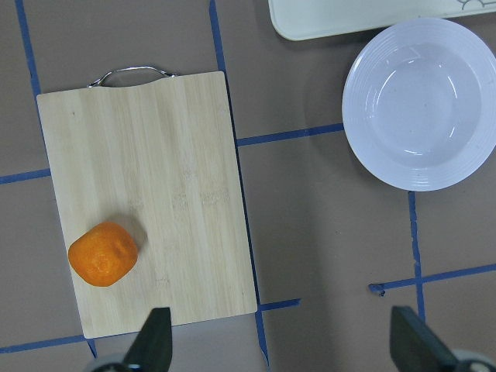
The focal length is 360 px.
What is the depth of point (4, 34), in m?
0.45
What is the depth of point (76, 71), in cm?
46.4
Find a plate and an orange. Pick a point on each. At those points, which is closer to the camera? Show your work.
Plate: pixel (419, 96), depth ≈ 49.2 cm
Orange: pixel (102, 256), depth ≈ 41.6 cm
Compare the depths: 41.6 < 49.2
Closer to the camera: orange
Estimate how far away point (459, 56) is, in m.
0.47
